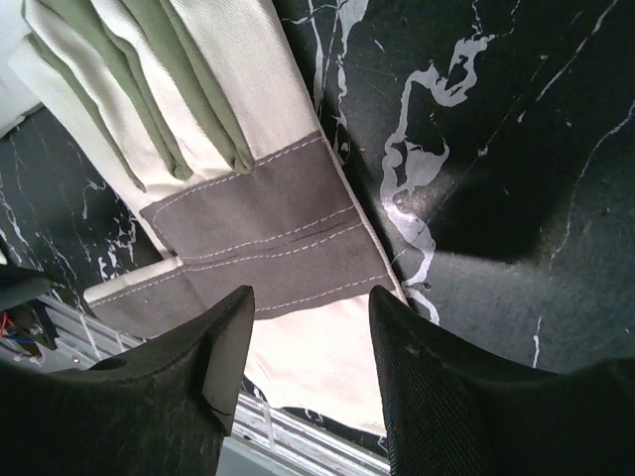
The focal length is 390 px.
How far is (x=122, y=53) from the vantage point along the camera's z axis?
0.16m

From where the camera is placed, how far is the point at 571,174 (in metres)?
0.12

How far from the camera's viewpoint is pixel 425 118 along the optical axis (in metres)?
0.13

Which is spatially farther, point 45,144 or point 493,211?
point 45,144

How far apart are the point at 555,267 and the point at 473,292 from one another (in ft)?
0.10

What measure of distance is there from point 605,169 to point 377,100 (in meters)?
0.07

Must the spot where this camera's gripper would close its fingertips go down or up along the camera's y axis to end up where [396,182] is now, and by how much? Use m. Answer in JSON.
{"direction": "up", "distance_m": 0.042}

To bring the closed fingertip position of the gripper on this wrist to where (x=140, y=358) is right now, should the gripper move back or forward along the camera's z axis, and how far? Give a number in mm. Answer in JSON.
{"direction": "back", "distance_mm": 72}

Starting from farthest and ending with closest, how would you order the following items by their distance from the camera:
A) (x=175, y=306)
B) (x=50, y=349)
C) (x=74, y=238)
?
(x=50, y=349), (x=74, y=238), (x=175, y=306)

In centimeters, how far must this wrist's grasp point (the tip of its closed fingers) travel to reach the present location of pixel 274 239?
3.7

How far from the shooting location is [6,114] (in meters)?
0.24

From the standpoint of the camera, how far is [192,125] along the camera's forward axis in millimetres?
163

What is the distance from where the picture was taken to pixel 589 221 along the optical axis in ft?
0.41

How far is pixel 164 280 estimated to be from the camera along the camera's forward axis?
0.742ft

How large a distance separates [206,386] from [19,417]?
5.0cm

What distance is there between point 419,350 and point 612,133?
8.8 cm

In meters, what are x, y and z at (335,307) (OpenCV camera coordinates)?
(0.009, 0.032, 0.189)

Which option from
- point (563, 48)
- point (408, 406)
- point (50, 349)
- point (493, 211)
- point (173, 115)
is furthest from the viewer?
point (50, 349)

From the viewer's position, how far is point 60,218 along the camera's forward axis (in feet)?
0.94

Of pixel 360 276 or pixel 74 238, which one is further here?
pixel 74 238

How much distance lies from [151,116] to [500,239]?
157 millimetres

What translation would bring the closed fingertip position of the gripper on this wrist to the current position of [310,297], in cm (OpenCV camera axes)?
(-0.1, 0.7, 3.9)

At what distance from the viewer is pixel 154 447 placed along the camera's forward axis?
0.06m

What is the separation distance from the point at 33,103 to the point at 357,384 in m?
0.25

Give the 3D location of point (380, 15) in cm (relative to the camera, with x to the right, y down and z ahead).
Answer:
(2.0, -7.2, 12.3)

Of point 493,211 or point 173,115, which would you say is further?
point 173,115

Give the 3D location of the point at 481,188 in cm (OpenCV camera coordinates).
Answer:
(5.7, -1.9, 13.6)
